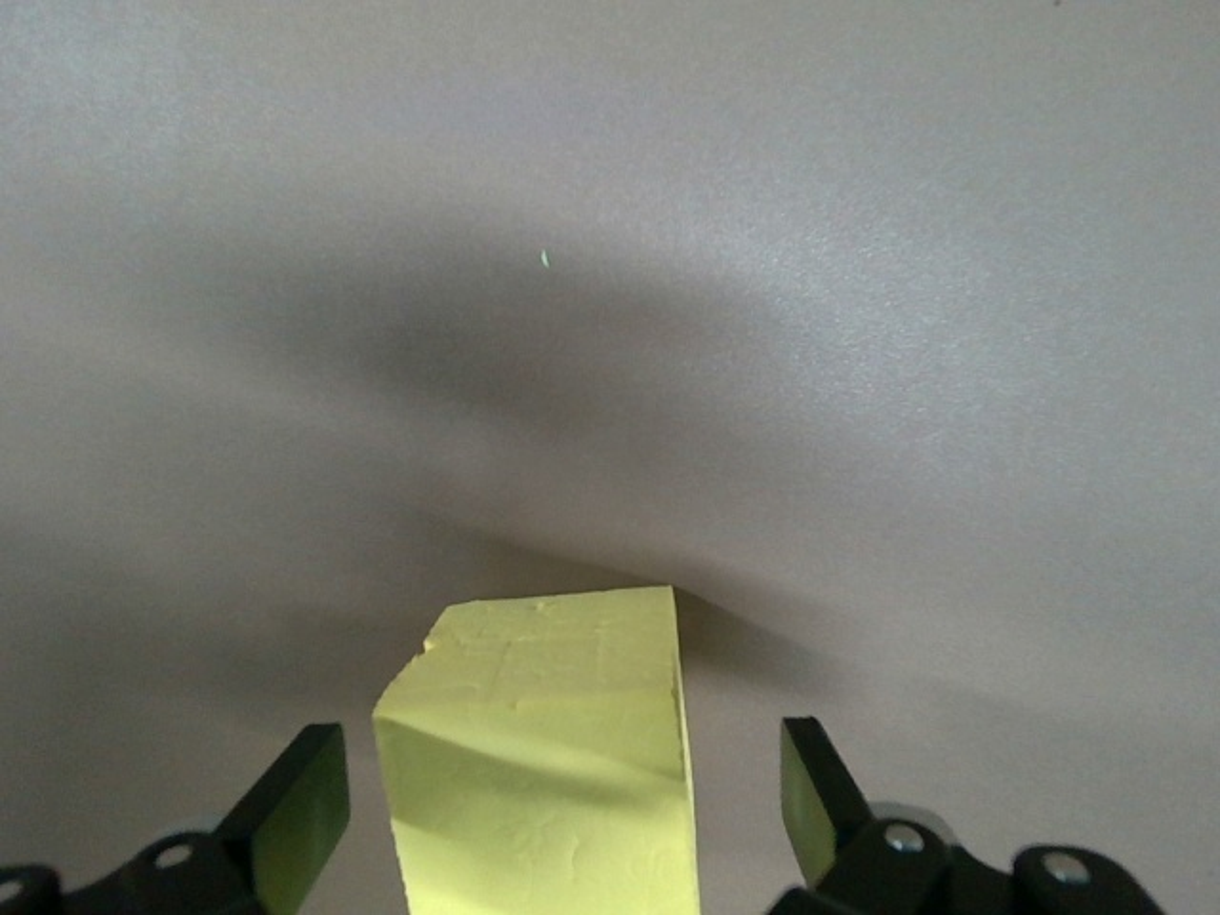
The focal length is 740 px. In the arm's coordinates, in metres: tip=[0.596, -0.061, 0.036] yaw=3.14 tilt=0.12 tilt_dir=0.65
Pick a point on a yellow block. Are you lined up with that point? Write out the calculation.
Yellow block: at (530, 734)
Spot straight below the gripper: (566, 729)
Offset right in the image: about -0.004 m
Offset up in the image: about 0.011 m
Image right, in the arm's axes = (cos(yaw), sin(yaw)) = (cos(3.14), sin(3.14)) = (-1.000, 0.002)
Image up, in the arm's axes = (-sin(yaw), cos(yaw)) = (-0.002, -1.000)
Move = offset right * image right + offset up * image up = -0.004 * (-1.000, 0.002) + 0.011 * (-0.002, -1.000) = (0.004, -0.011) m
New position = tip + move = (0.596, -0.061) + (0.004, -0.011) = (0.600, -0.072) m
Distance to move = sqrt(0.004^2 + (-0.011)^2) = 0.012 m
Lined up (within 0.02 m)? 0.012 < 0.02, so yes
